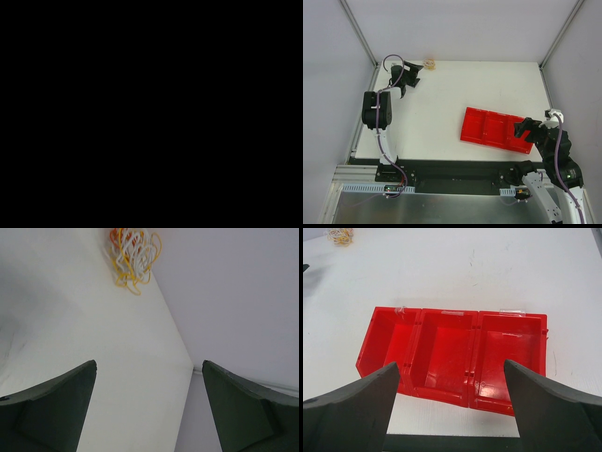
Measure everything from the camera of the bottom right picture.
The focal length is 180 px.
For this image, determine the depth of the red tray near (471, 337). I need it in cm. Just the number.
33.4
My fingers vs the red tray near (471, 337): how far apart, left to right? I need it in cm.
right by 3.5
